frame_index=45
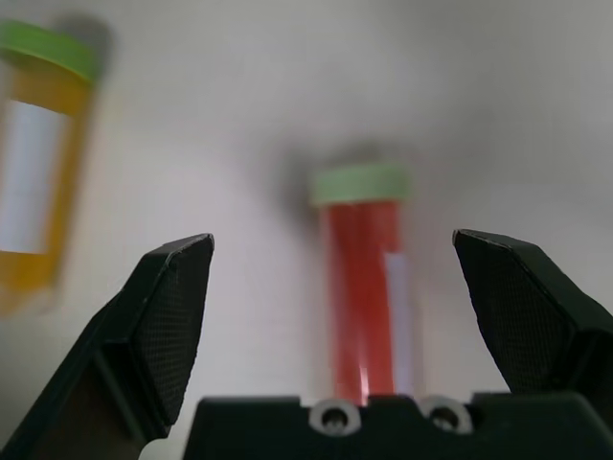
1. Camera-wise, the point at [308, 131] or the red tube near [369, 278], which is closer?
The red tube near [369, 278]
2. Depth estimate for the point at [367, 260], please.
0.125 m
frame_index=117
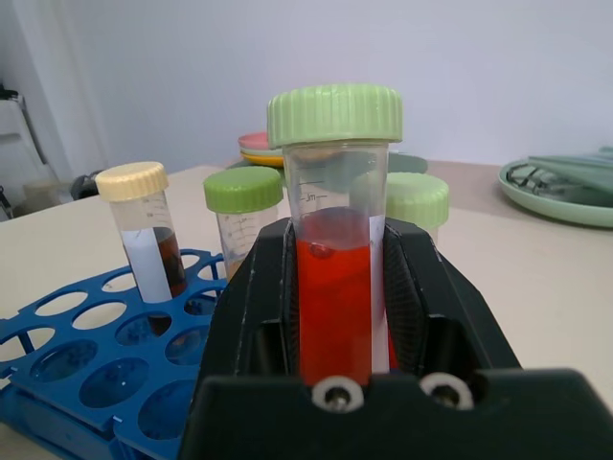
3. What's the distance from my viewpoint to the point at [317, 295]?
0.090 m
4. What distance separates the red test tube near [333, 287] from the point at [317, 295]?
0.004 m
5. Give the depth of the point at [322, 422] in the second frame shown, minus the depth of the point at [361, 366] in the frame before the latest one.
-0.073 m
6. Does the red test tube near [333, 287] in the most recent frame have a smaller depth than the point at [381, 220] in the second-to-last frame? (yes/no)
Yes
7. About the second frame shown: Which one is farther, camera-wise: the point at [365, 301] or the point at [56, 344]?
The point at [56, 344]
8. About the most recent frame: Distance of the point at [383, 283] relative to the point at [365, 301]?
0.007 m
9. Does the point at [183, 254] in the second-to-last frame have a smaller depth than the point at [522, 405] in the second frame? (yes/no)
No
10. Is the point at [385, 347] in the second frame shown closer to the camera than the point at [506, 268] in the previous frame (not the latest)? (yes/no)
No
